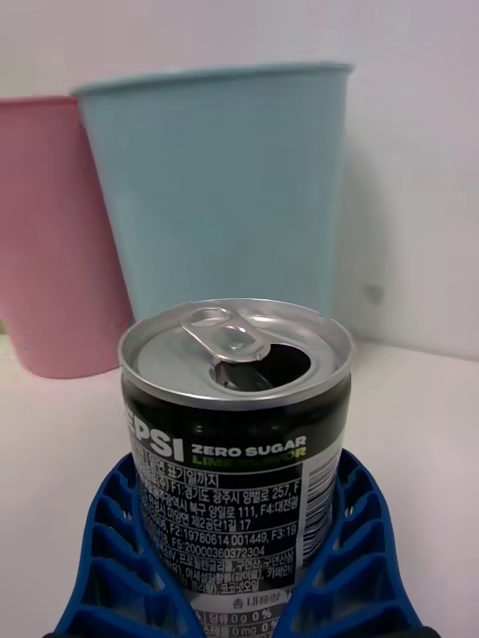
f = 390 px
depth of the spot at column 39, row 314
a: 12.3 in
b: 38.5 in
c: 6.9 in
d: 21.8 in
a
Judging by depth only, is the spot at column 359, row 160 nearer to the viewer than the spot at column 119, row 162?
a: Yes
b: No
b
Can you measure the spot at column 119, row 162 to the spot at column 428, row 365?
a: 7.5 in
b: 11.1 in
b
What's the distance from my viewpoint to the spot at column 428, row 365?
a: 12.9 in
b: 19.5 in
a
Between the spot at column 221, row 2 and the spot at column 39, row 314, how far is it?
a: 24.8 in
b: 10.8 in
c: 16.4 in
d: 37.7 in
b
